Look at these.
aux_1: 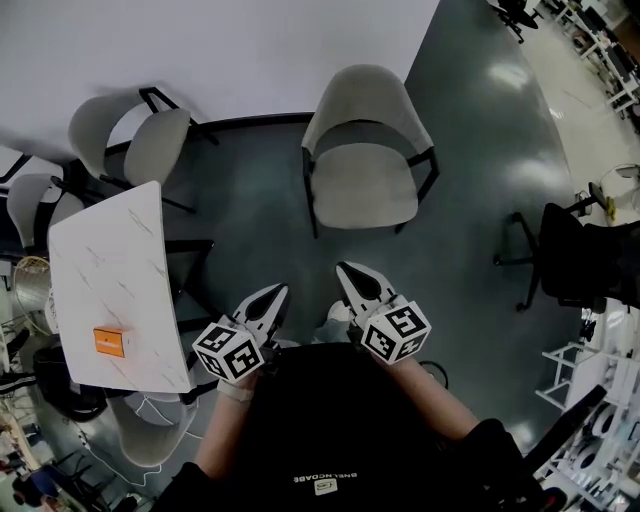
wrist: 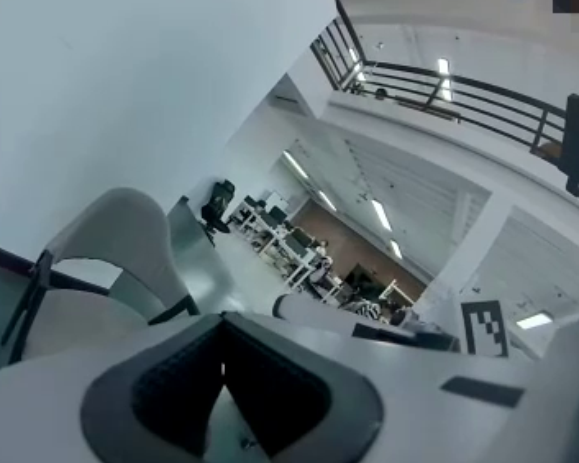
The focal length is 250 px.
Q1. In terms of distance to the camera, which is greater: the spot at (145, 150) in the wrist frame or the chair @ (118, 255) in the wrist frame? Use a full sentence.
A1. Between the spot at (145, 150) in the wrist frame and the chair @ (118, 255) in the wrist frame, the one lying at greater depth is the spot at (145, 150) in the wrist frame.

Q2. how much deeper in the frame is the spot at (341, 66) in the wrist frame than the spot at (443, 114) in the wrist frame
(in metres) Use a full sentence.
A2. Relative to the spot at (443, 114) in the wrist frame, the spot at (341, 66) in the wrist frame is further back by 0.66 m.

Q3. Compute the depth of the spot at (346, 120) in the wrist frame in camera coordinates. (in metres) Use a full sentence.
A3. The spot at (346, 120) in the wrist frame is at a depth of 3.05 m.

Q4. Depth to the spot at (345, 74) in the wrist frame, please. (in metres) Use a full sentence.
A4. From the look of it, the spot at (345, 74) in the wrist frame is 3.32 m from the camera.

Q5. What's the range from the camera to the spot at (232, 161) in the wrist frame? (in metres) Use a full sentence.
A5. The camera sees the spot at (232, 161) in the wrist frame at a depth of 4.08 m.

